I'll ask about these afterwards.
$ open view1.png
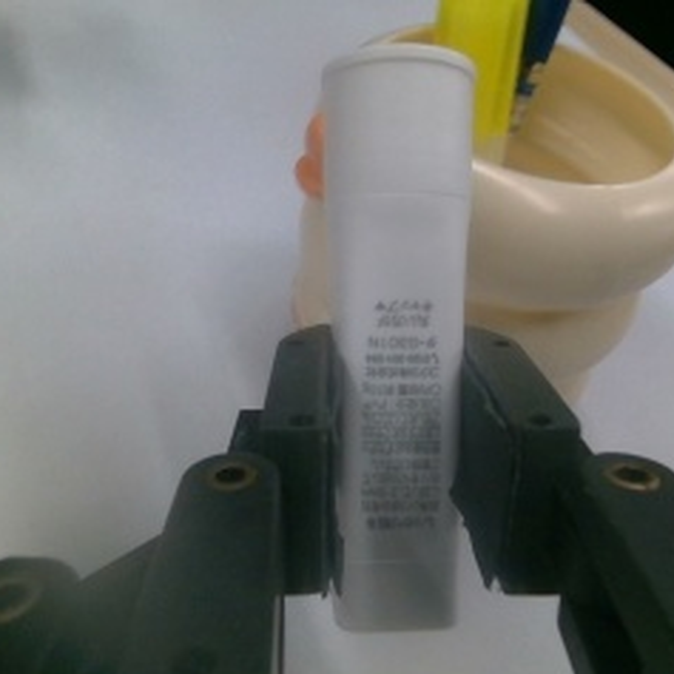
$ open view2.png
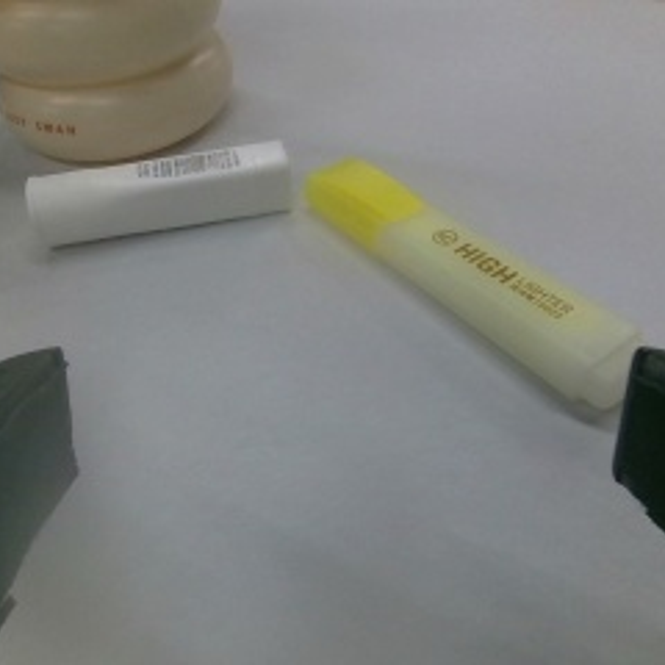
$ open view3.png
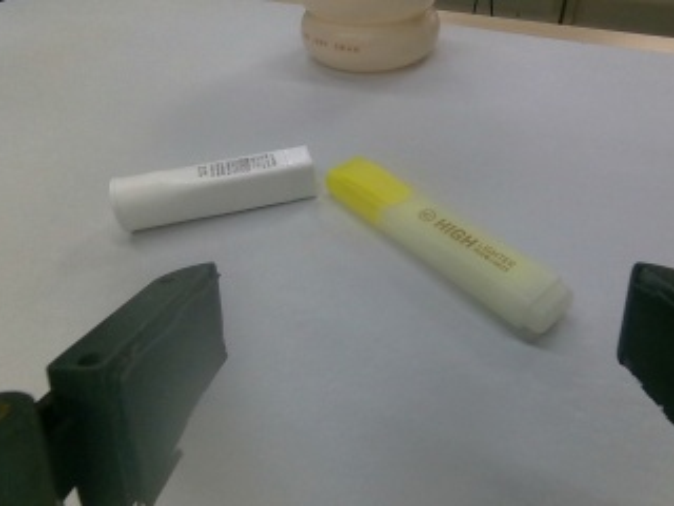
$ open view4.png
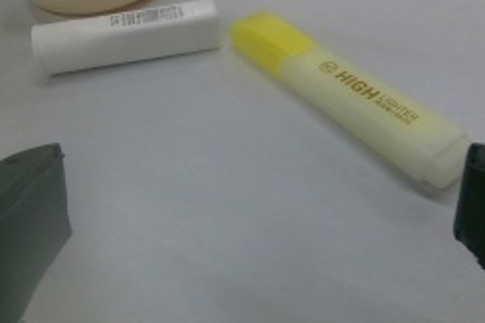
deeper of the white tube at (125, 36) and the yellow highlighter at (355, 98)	the white tube
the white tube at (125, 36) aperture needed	2.3 centimeters
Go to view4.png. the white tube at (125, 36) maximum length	8.7 centimeters
